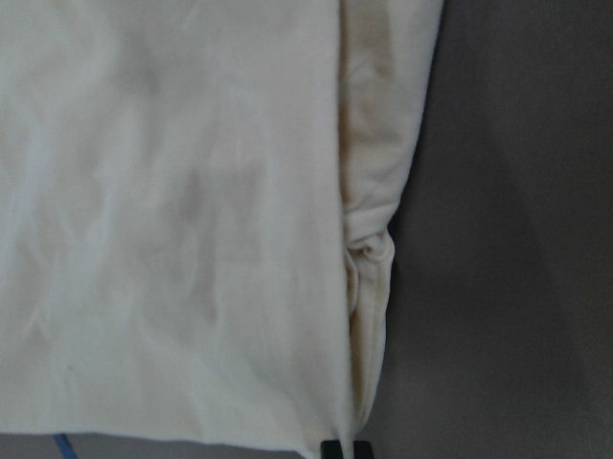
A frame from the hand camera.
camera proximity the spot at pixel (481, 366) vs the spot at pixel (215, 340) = The spot at pixel (481, 366).
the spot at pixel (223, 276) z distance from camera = 18.6 centimeters.
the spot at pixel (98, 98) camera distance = 19.6 centimeters.
